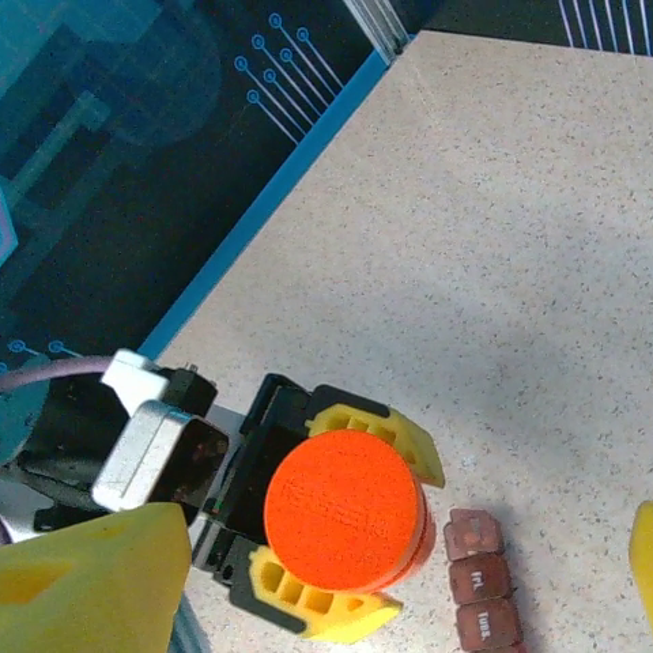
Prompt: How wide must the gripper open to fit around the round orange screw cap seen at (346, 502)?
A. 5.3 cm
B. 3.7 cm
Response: A

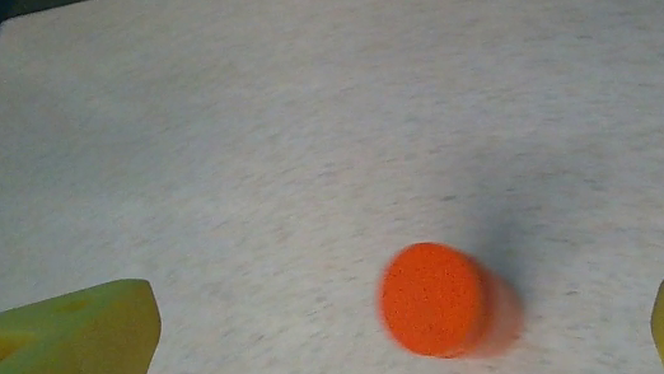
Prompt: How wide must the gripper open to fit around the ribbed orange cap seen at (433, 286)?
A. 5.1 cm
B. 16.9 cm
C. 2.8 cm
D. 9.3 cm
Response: A

